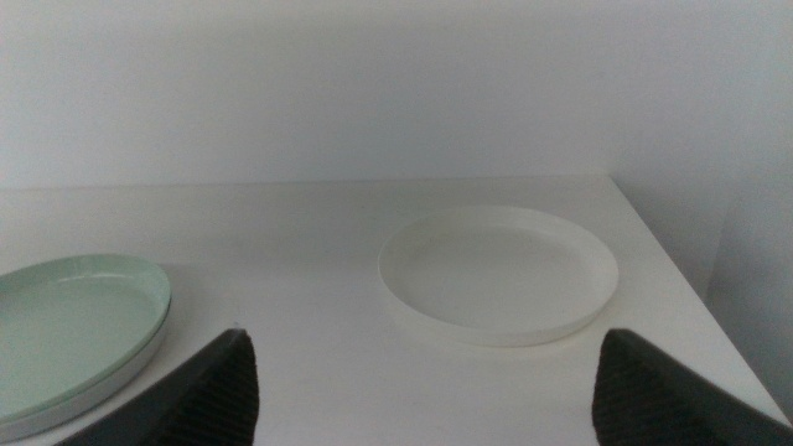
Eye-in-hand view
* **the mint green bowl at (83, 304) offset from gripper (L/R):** 25.7 centimetres to the left
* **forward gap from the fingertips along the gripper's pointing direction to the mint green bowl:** 29.6 centimetres
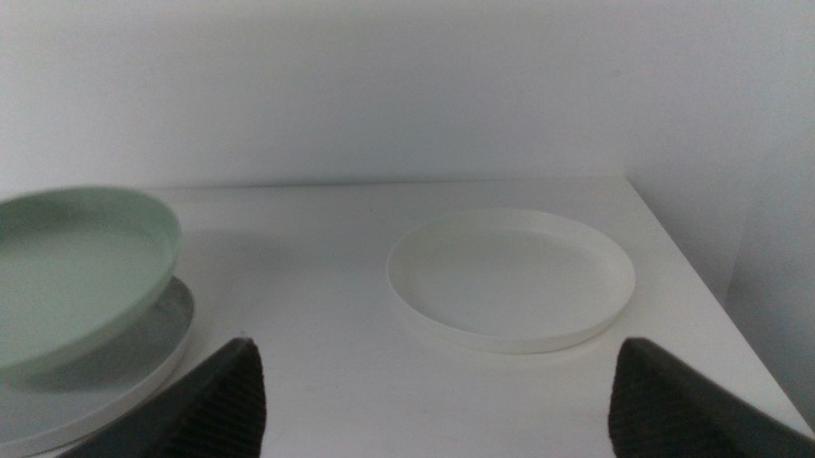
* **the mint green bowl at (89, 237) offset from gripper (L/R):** 24.6 centimetres to the left
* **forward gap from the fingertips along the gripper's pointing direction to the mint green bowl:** 30.4 centimetres
